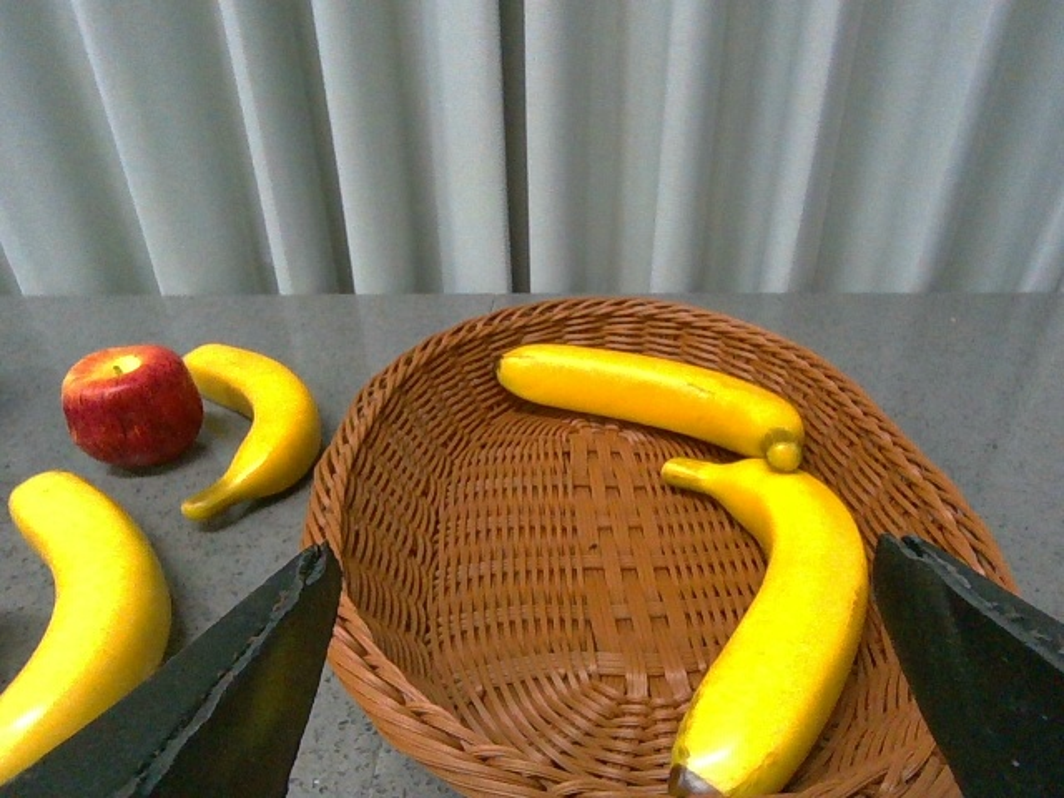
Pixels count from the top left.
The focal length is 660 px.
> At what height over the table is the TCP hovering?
0.156 metres
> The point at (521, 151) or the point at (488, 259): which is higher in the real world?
The point at (521, 151)
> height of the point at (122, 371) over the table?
0.063 metres
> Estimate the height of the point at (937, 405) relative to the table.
0.000 metres
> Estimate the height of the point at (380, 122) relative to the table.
0.152 metres
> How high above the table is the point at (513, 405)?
0.019 metres
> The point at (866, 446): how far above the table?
0.058 metres
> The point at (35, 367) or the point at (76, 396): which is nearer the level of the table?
The point at (35, 367)
